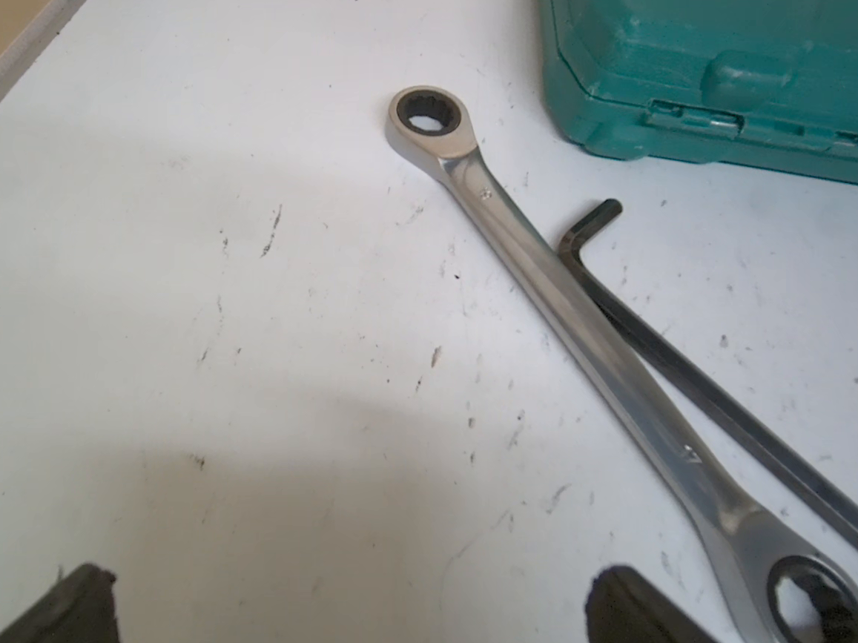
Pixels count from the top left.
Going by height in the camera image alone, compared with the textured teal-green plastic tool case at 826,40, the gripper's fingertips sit lower.
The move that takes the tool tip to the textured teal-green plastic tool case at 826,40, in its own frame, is 17.8cm right, 8.8cm up and 14.7cm forward.
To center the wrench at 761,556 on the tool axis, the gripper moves 11.3cm right and 3.2cm down.
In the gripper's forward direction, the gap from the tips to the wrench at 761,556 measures 3.1cm.
